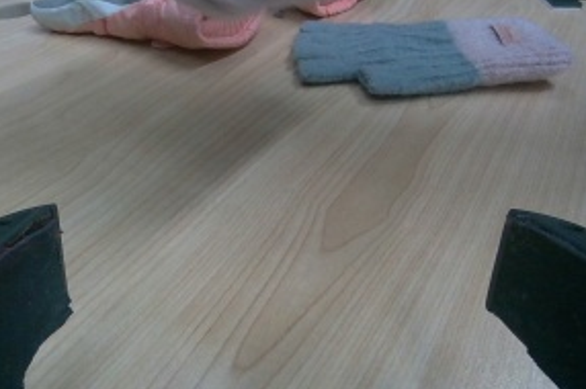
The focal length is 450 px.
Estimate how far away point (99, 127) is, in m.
0.249
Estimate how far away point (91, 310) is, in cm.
15.4
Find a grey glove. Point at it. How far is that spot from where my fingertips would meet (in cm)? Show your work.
Where the fingertips would meet: pixel (273, 238), depth ≈ 11.4 cm
Grey glove: pixel (404, 56), depth ≈ 27.8 cm
Ahead = object depth - fingertip depth = 27.8 - 11.4 = 16.4 cm
Right of the fingertips ≈ 9.6 cm
Down from the fingertips ≈ -10.3 cm
Straight-line distance = sqrt(ahead^2 + right^2 + down^2) = sqrt(16.4^2 + 9.6^2 + (-10.3)^2) = 21.6 cm
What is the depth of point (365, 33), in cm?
31.1
